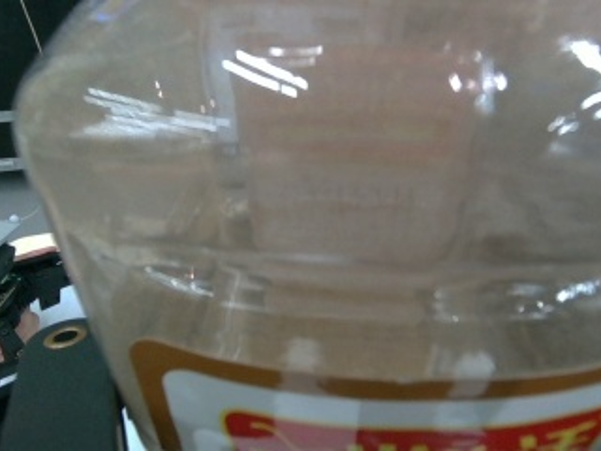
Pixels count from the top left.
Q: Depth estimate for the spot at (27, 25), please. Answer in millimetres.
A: 1417
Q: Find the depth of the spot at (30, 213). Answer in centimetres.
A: 162.8
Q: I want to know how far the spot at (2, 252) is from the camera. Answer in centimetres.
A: 33.2
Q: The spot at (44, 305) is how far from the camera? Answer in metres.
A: 0.381
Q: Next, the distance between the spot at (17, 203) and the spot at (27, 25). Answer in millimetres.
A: 679
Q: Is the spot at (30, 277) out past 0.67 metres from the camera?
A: nope
